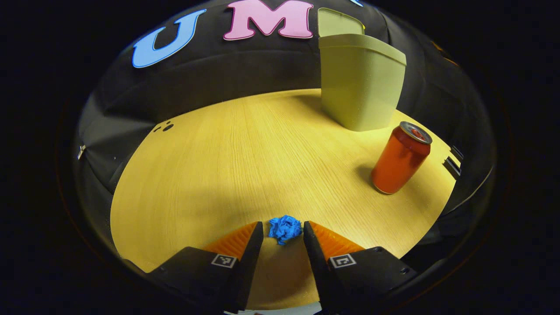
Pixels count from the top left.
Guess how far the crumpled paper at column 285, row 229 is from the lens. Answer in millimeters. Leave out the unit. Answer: 134
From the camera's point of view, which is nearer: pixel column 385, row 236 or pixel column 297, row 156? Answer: pixel column 385, row 236
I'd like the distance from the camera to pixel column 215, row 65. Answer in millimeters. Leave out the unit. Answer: 363
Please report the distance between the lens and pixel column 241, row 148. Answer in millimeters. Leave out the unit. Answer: 285
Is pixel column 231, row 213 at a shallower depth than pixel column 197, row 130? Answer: yes
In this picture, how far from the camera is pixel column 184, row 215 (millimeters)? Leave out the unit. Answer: 168
